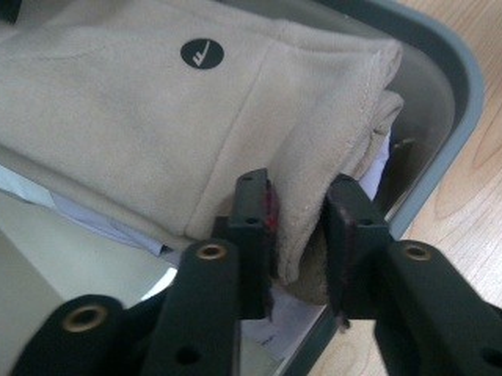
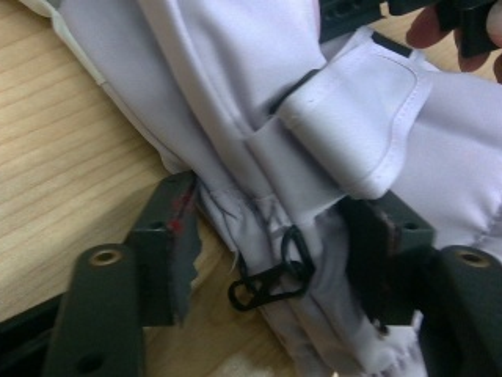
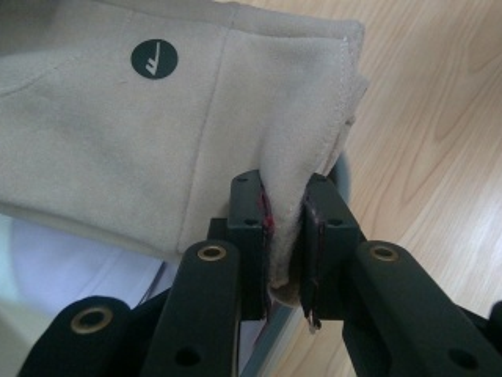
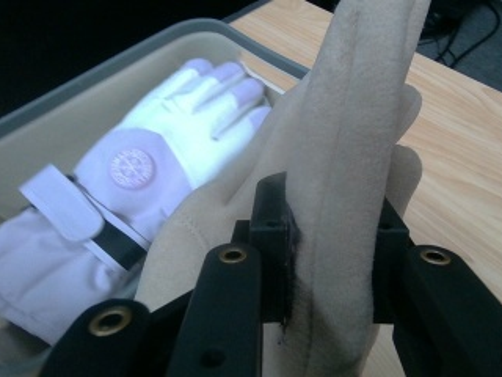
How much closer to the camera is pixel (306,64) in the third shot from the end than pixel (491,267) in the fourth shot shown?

15.2 cm.

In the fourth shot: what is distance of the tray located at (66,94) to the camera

29.0 cm.

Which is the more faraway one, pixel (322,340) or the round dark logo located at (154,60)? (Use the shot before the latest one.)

Pixel (322,340).

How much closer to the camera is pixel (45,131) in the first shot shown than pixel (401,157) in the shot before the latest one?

9.2 cm.

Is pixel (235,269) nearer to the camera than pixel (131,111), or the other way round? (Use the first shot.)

Pixel (235,269).

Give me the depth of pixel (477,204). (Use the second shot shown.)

9.3 cm.

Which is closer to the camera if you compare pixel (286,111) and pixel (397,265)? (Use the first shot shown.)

Pixel (397,265).

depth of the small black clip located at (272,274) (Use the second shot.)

8.9 cm.

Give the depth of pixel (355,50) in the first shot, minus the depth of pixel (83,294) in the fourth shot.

-9.3 cm.

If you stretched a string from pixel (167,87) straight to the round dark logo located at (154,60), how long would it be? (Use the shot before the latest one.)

1.6 cm.

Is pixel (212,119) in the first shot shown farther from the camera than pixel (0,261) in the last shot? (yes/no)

No.

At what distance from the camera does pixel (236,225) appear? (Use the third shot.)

7.6 cm.

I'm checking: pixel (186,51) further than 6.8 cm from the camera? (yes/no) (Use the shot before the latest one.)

Yes.

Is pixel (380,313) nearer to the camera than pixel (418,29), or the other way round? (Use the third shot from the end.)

Pixel (380,313).

